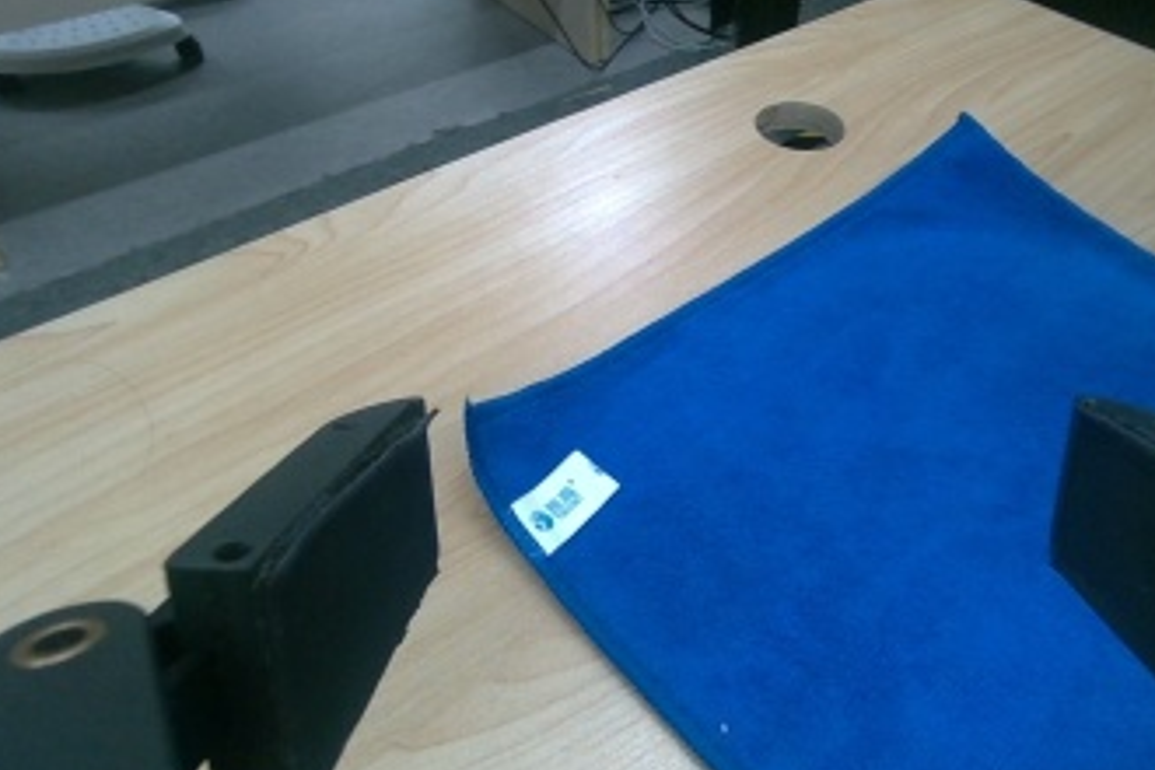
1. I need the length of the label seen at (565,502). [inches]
1.3
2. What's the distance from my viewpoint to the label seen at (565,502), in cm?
25.2
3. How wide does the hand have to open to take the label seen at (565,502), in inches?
0.7
